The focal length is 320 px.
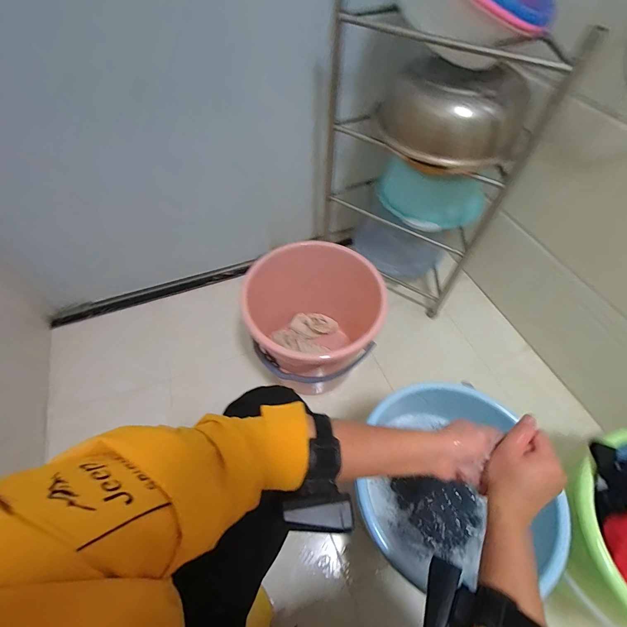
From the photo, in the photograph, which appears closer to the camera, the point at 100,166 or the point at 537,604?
the point at 537,604

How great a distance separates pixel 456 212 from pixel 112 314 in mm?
1129

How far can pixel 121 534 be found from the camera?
0.649 ft

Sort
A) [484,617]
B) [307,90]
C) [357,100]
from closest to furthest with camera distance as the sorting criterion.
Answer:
1. [484,617]
2. [357,100]
3. [307,90]

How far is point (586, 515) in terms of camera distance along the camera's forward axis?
1.631ft

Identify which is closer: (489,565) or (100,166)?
(489,565)

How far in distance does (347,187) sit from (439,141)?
36.1cm

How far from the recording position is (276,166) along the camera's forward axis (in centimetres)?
97.0

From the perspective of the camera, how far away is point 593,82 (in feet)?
1.956

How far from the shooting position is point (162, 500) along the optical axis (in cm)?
20.8

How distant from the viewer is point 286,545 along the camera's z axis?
2.268 feet

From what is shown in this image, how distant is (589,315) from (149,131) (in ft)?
3.598

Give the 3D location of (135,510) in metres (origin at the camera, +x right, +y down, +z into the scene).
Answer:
(-0.107, 0.119, 0.190)

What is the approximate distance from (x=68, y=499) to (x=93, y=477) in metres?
0.023

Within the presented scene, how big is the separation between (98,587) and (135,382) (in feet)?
2.800

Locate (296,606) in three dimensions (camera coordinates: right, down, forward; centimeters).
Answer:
(-3.5, 60.3, 65.3)

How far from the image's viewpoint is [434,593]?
321mm

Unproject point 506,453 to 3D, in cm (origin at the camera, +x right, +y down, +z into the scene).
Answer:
(22.1, 16.0, 36.2)

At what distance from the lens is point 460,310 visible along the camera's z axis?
1.061m

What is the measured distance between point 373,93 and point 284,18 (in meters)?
0.259

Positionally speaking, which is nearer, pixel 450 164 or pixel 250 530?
pixel 250 530

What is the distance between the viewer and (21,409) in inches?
31.95

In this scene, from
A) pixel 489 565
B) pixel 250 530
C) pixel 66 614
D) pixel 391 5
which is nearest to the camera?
pixel 66 614
